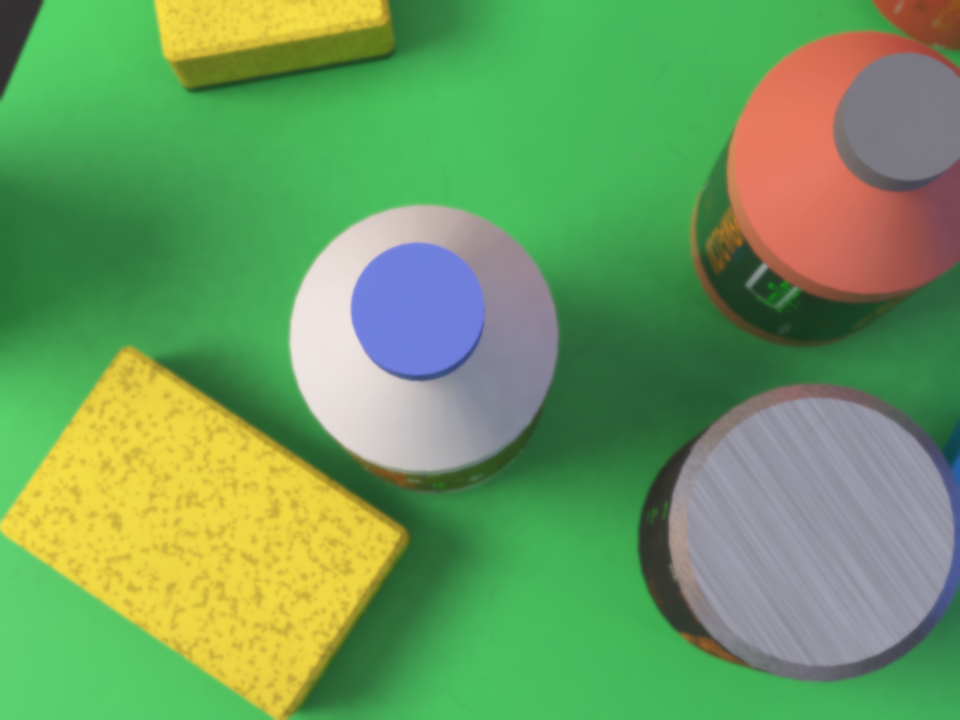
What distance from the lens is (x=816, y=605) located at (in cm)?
48.4

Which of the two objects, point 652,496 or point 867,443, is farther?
point 652,496

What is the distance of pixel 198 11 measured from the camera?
1.882 ft

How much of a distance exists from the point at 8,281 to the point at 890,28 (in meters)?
0.284

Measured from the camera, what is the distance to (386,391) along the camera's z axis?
46.4cm

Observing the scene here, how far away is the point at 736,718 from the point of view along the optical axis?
1.932ft

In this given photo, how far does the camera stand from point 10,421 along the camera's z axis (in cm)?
60.0

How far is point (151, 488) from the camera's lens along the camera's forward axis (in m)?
0.563

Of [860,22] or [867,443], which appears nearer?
[867,443]

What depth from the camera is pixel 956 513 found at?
1.599 ft

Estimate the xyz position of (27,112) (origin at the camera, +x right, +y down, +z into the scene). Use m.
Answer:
(-0.140, -0.077, 0.611)

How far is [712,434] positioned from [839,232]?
0.059 metres

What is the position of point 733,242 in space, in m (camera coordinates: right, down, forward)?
(0.068, -0.032, 0.528)

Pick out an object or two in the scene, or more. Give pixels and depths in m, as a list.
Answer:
- bottle (834,190): 0.474 m

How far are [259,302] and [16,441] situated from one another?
0.085m

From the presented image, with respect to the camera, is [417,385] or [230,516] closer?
[417,385]

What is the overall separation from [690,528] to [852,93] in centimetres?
11.3

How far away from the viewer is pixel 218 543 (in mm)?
562
